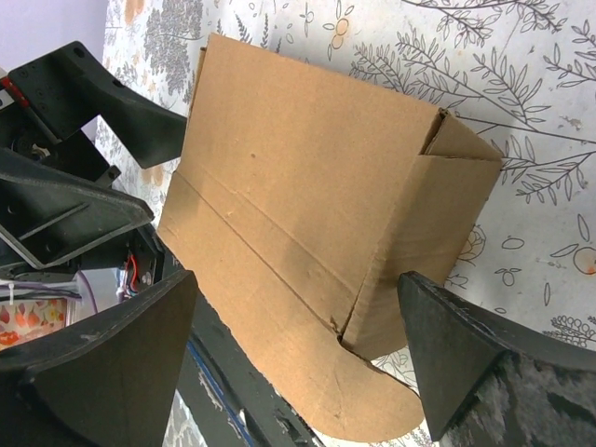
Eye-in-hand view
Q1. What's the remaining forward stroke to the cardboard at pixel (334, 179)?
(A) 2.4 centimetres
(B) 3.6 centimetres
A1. (B)

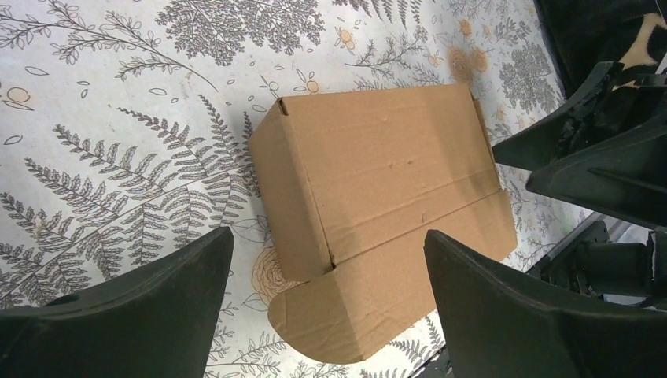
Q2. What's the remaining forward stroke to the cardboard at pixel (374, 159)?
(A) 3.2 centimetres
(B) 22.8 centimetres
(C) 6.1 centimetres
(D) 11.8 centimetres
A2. (C)

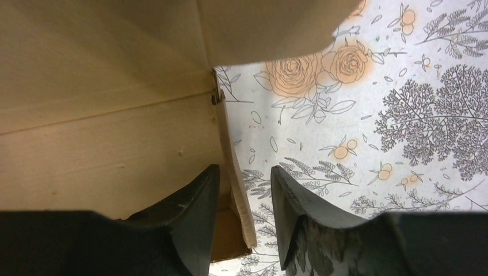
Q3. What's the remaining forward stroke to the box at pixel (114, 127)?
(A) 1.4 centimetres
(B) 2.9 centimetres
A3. (B)

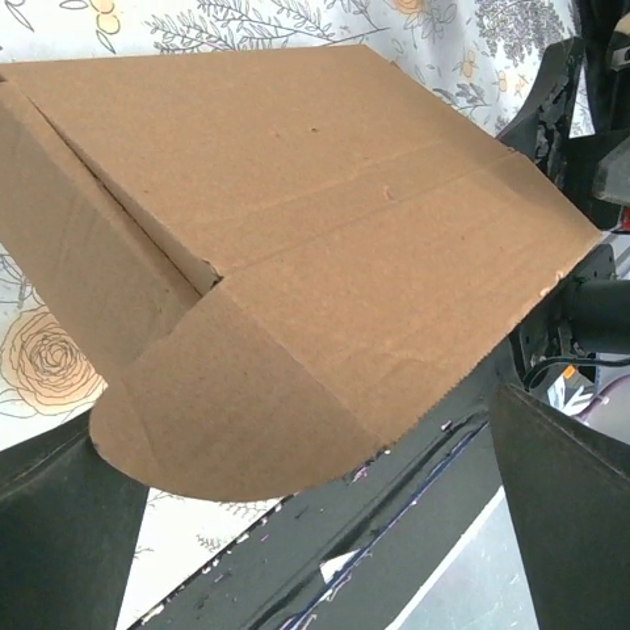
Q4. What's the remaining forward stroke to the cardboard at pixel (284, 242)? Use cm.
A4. 1.7 centimetres

